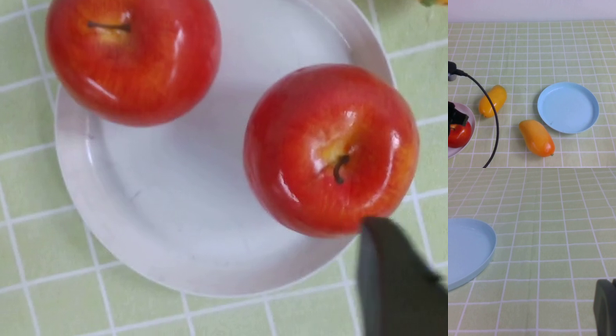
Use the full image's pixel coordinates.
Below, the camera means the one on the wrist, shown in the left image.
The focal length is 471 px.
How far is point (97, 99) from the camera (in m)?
0.211
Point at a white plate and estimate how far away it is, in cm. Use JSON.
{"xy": [196, 218], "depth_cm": 27.9}
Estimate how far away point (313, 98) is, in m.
0.195
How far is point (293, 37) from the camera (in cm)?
26.5
